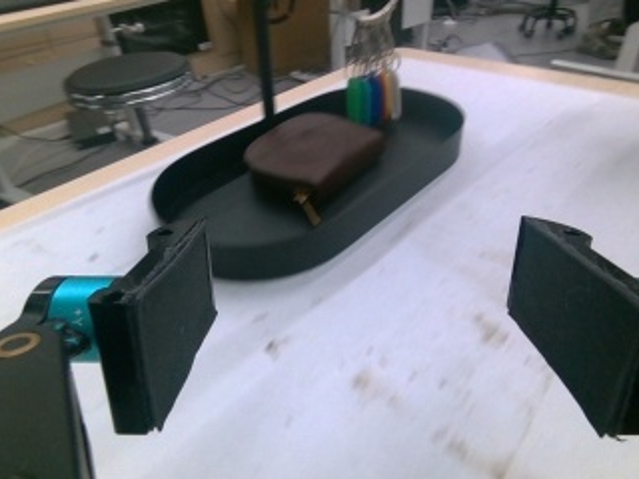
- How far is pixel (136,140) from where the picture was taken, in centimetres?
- ~191.5 centimetres.
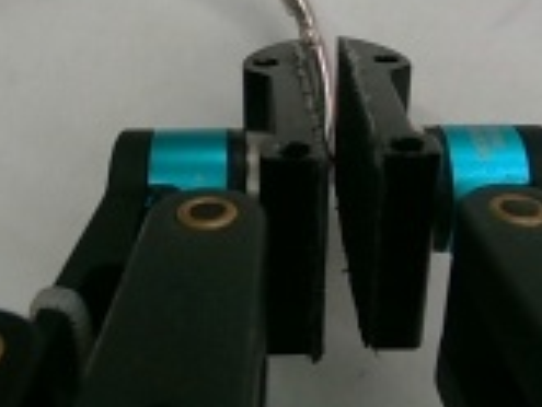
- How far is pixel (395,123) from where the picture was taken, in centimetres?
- ~8.4 centimetres.
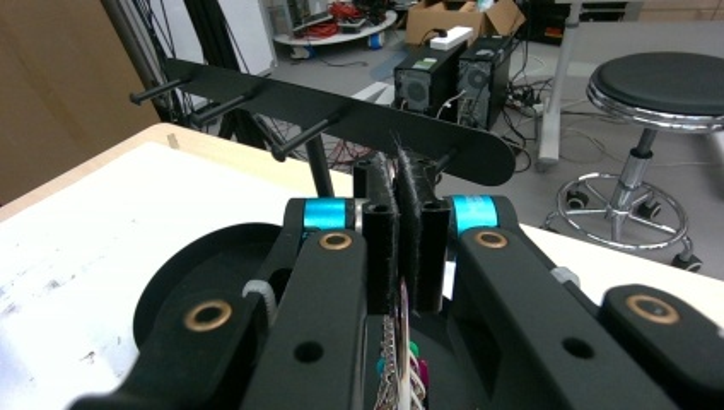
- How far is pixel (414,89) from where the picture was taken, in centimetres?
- ~148.3 centimetres.
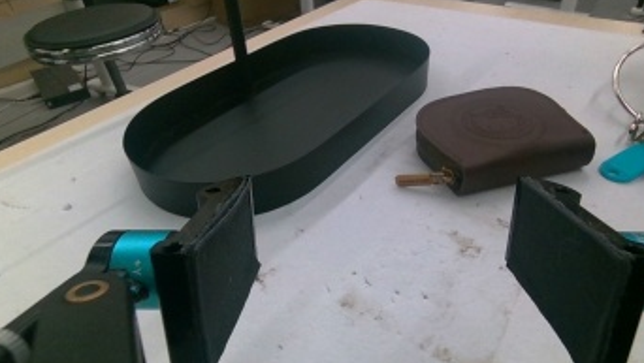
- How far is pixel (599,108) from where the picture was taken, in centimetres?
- ~33.2 centimetres.
